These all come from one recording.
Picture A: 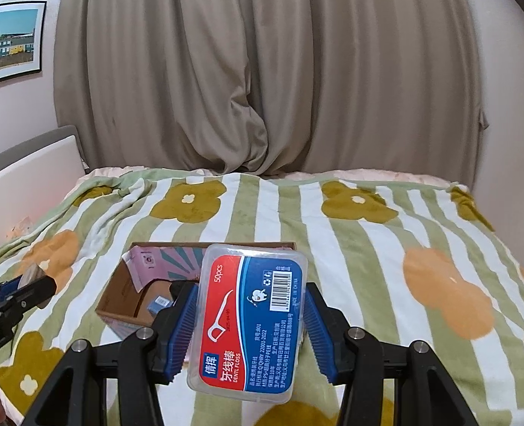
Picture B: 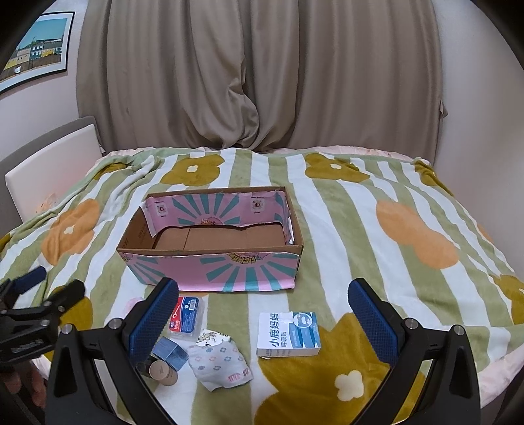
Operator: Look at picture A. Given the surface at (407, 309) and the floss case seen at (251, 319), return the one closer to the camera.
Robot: The floss case seen at (251, 319).
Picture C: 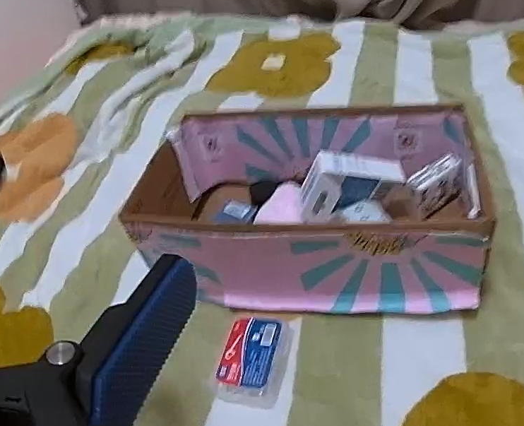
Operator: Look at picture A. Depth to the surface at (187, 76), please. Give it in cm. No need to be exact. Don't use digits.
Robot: Eighty-two centimetres.
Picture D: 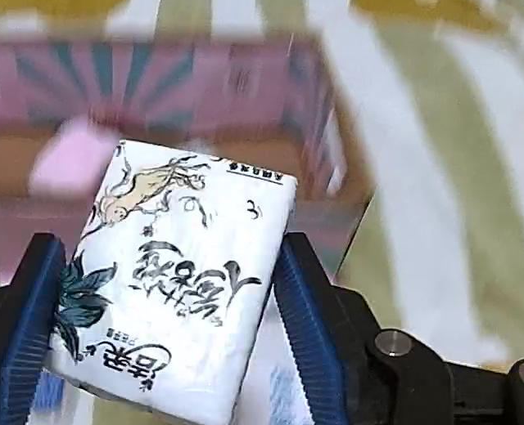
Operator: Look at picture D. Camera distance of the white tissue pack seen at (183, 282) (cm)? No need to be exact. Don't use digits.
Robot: Eleven centimetres.
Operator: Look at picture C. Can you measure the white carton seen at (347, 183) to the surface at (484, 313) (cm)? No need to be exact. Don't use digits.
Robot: Seventeen centimetres.
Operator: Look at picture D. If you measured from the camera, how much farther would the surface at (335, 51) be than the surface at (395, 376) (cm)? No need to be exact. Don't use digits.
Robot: Forty-eight centimetres.
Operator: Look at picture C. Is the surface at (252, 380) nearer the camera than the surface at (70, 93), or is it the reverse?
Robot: The surface at (252, 380).
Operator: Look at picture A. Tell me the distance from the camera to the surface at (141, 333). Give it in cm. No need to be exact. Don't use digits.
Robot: Seven centimetres.
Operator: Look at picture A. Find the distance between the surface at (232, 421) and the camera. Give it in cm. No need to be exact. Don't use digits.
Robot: Twenty-two centimetres.
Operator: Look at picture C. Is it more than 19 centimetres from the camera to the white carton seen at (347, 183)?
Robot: Yes.
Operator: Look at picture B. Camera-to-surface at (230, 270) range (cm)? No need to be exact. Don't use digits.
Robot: Thirty-one centimetres.
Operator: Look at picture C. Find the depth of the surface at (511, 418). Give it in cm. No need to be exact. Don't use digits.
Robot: Twenty-five centimetres.
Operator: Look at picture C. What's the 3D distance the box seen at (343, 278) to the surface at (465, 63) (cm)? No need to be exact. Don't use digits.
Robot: Fifty-four centimetres.
